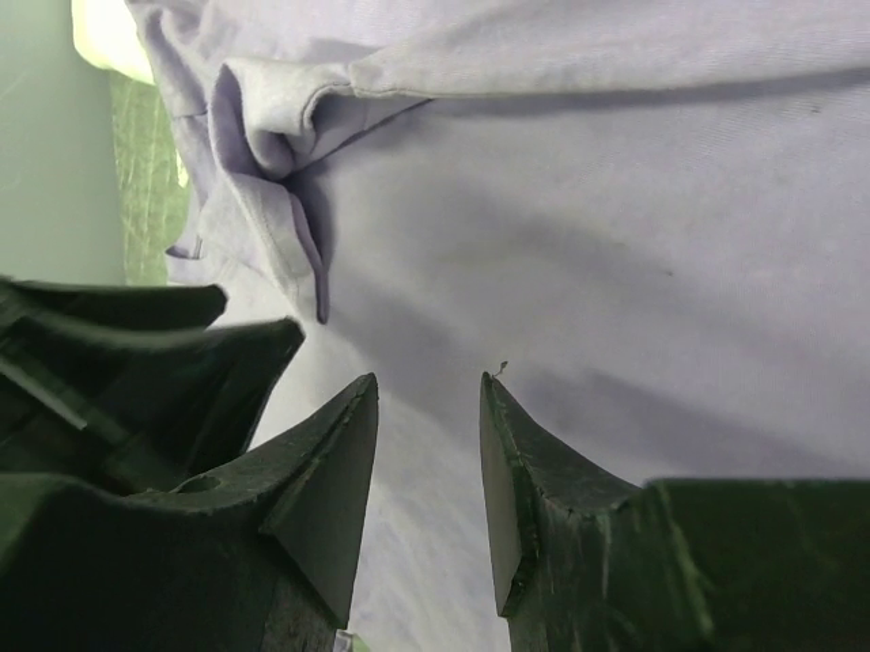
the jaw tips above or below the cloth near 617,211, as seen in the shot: below
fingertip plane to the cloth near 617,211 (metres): 0.037
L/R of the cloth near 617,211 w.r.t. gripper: right
